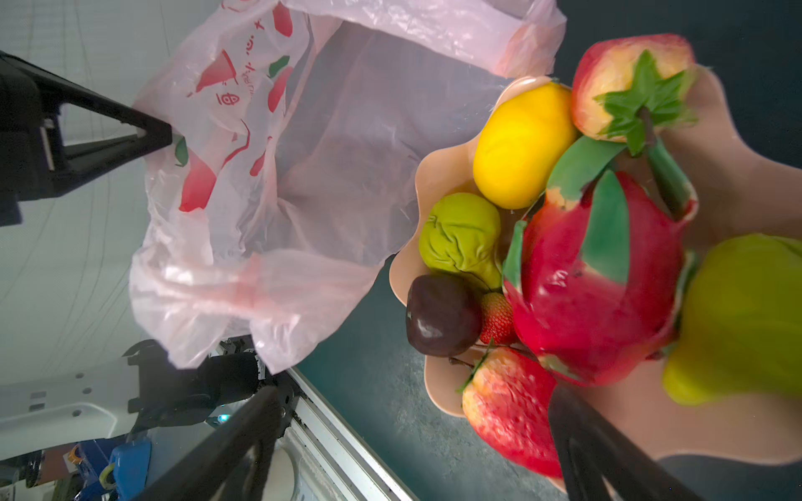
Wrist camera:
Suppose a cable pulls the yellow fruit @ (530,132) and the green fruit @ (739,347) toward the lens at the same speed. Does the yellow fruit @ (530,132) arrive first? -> no
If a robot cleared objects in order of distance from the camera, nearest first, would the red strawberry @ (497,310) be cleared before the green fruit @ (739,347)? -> no
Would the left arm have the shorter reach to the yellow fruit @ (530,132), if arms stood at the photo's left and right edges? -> no
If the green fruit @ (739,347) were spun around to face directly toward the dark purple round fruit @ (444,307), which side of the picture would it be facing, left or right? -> left
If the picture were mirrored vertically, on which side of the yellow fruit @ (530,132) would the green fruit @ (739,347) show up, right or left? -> right
